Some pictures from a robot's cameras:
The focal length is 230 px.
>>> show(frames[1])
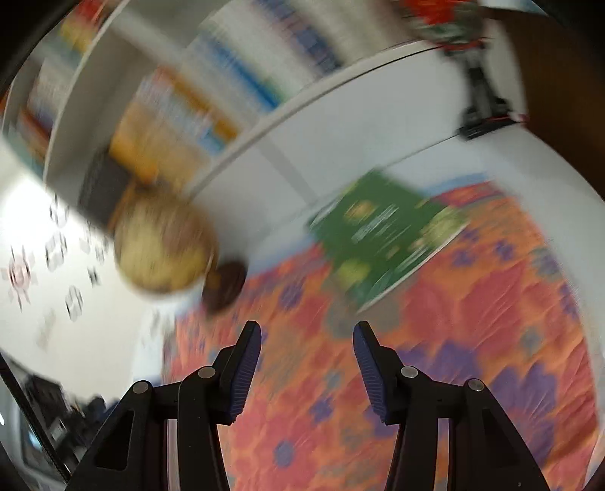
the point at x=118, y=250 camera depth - 29.0 cm
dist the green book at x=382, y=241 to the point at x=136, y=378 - 83.5 cm
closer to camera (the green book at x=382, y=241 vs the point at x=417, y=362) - The point at x=417, y=362
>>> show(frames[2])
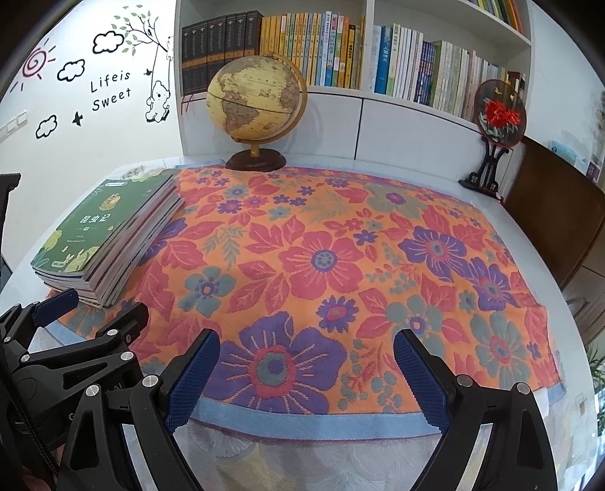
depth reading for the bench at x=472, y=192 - 50.5 cm
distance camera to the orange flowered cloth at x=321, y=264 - 26.1 cm
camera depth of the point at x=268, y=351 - 18.5 cm
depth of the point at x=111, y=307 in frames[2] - 19.6 cm
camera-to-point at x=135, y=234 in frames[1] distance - 28.2 cm
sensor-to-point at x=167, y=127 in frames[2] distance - 166.3 cm
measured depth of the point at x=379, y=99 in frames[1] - 28.8 cm
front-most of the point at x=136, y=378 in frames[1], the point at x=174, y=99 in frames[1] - The point at x=174, y=99 in frames[1]
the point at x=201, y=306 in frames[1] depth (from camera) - 48.2 cm
